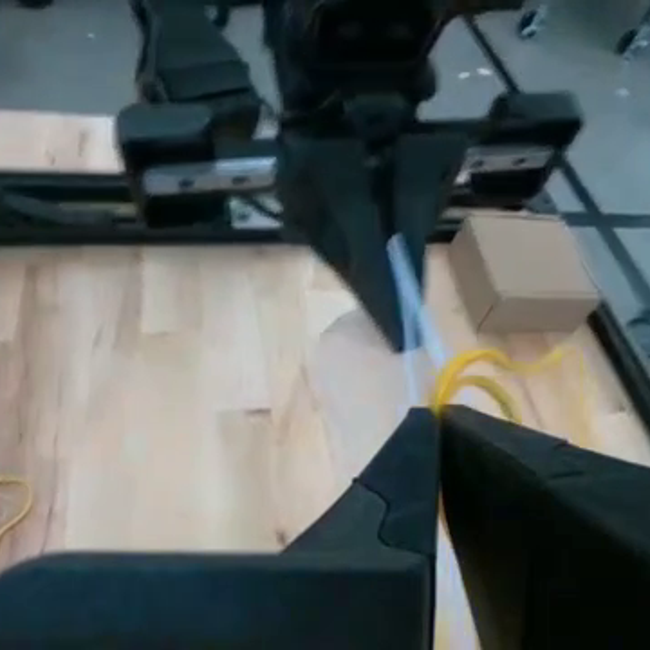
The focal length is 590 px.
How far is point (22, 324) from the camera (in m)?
0.433
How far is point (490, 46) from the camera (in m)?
2.616
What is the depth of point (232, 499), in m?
0.388
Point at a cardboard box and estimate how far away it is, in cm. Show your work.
Location: (522, 271)
Edges: (452, 273), (587, 273)
Span in the image = 587 - 452 = 135 px
Actual span: about 12.4 cm
Depth = focal length * actual span / span in the image = 590 * 12.4 / 135 = 54.2 cm
